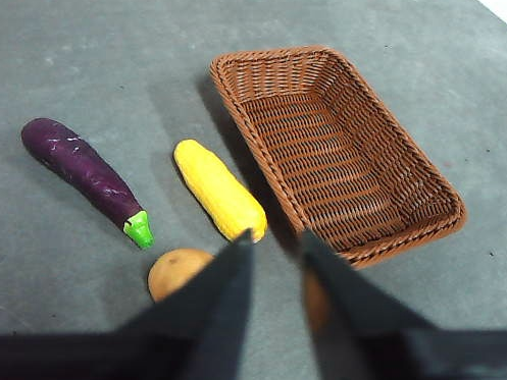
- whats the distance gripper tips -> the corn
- 31.8 cm
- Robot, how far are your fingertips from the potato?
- 25.4 cm
